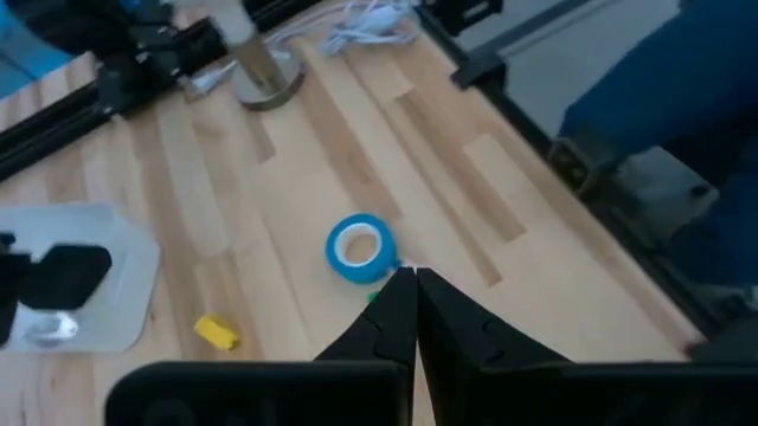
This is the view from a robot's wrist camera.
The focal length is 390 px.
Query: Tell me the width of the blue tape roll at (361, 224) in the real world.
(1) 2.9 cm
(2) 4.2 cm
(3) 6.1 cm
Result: 3
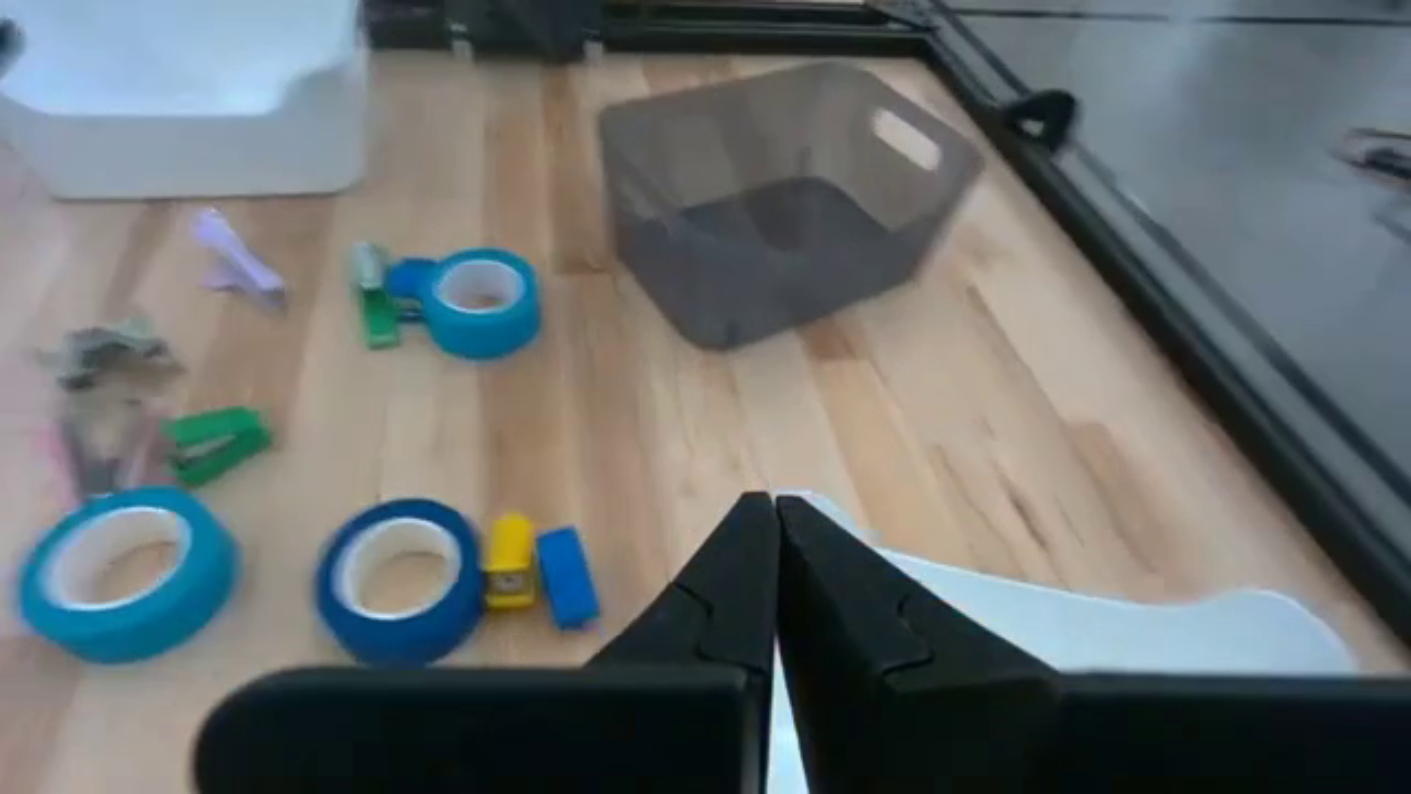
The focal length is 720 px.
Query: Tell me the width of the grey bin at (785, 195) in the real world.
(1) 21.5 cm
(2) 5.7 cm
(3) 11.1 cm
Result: 1
